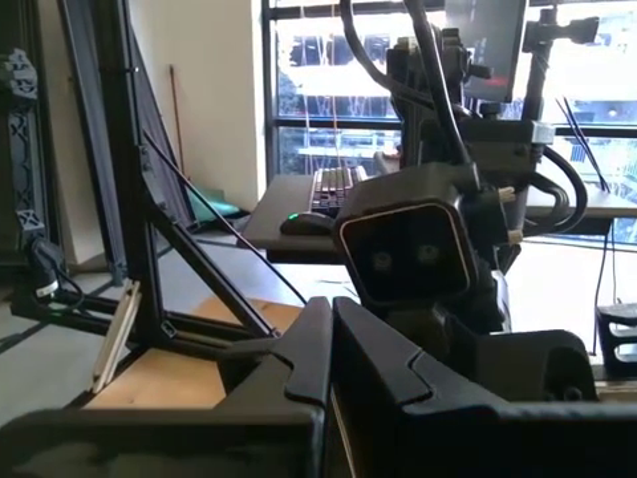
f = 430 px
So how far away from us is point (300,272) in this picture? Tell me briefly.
I'd estimate 0.88 m.
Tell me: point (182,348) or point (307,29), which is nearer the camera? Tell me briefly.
Point (182,348) is nearer the lens.
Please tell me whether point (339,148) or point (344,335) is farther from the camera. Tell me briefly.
The more distant is point (339,148).
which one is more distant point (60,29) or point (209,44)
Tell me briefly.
Probably point (209,44).
